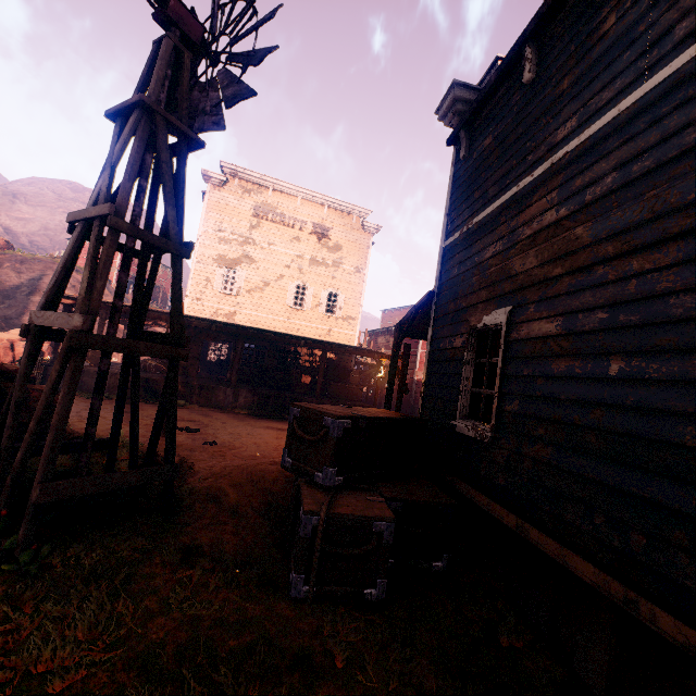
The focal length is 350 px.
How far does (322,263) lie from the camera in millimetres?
21266

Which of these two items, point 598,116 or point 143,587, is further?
point 598,116

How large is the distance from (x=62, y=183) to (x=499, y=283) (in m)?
107

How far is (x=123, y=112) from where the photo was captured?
185 inches

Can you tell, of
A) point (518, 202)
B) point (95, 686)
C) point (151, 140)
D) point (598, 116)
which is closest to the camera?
point (95, 686)

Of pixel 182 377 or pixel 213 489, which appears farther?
pixel 182 377

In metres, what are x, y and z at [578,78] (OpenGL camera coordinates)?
(2.57, 3.00, -3.88)

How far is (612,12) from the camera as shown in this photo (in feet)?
11.6

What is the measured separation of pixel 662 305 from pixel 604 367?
0.63 m

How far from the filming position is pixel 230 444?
920 centimetres

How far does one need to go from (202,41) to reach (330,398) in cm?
1486

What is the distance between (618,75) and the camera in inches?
131

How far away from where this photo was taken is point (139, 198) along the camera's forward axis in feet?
16.0

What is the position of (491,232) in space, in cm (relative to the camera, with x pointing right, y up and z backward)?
(213, 173, -518)

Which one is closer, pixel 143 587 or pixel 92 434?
pixel 143 587

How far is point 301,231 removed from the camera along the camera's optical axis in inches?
822

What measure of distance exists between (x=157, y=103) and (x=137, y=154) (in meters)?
0.88

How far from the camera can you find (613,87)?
3.36 meters

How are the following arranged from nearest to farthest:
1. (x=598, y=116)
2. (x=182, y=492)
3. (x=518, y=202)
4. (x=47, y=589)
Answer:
(x=47, y=589), (x=598, y=116), (x=518, y=202), (x=182, y=492)

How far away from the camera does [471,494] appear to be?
4379 mm

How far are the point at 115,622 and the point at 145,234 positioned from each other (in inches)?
162

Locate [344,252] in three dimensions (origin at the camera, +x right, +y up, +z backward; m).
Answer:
(-0.24, 5.95, -21.75)

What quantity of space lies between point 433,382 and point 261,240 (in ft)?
54.7
